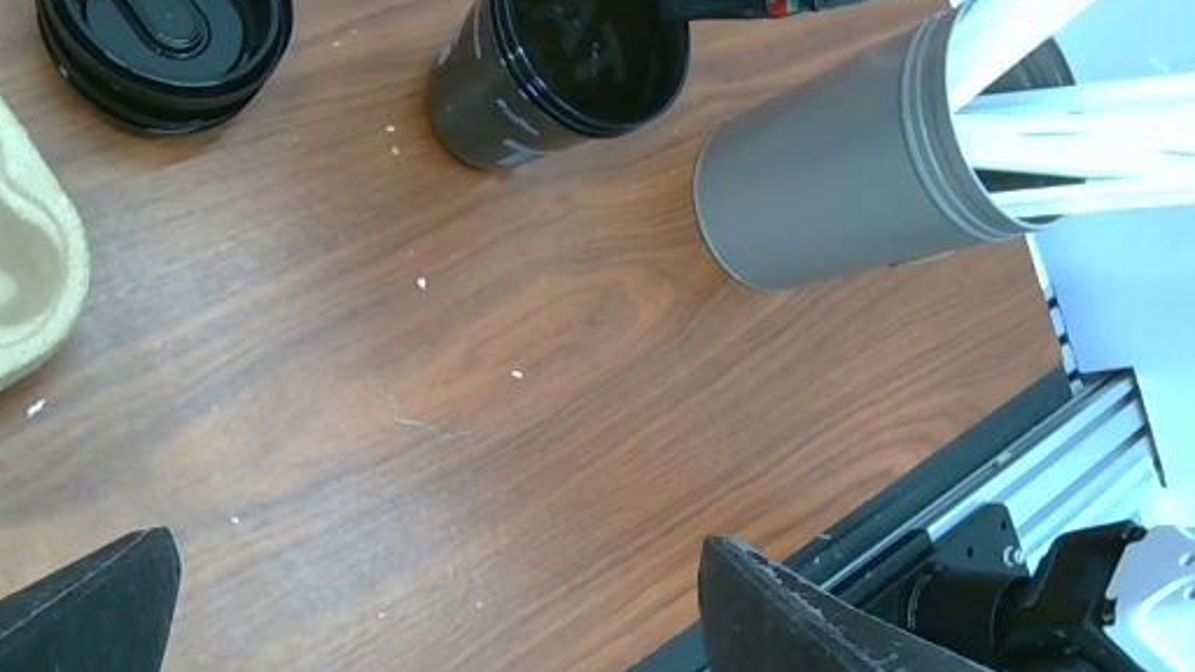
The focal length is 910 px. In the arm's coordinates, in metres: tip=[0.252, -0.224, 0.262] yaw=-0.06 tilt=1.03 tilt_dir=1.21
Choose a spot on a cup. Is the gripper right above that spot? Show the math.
Cup: at (565, 57)
Going straight down, the gripper lands at: (184, 527)
Gap right in the picture ≈ 0.148 m
Gap up in the picture ≈ 0.210 m
Picture right, in the arm's axes = (cos(yaw), sin(yaw)) = (cos(-0.06), sin(-0.06)) = (0.998, -0.060)
Picture up, in the arm's axes = (-sin(yaw), cos(yaw)) = (0.060, 0.998)
Move = gap right × picture right + gap up × picture up = 0.148 × (0.998, -0.060) + 0.210 × (0.060, 0.998) = (0.160, 0.201) m
Target = tip + move = (0.252, -0.224) + (0.160, 0.201) = (0.412, -0.023) m
Length of the move = √(0.160² + 0.201²) = 0.257 m
Lined up (within 0.02 m)? 0.257 ≥ 0.02, so no
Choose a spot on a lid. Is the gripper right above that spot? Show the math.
Lid: at (166, 3)
Going straight down, the gripper lands at: (184, 527)
Gap right in the picture ≈ -0.021 m
Gap up in the picture ≈ 0.202 m
Picture right, in the arm's axes = (cos(yaw), sin(yaw)) = (cos(-0.06), sin(-0.06)) = (0.998, -0.060)
Picture up, in the arm's axes = (-sin(yaw), cos(yaw)) = (0.060, 0.998)
Move = gap right × picture right + gap up × picture up = -0.021 × (0.998, -0.060) + 0.202 × (0.060, 0.998) = (-0.009, 0.203) m
Target = tip + move = (0.252, -0.224) + (-0.009, 0.203) = (0.243, -0.021) m
Length of the move = √((-0.009)² + 0.203²) = 0.203 m
Lined up (within 0.02 m)? 0.203 ≥ 0.02, so no
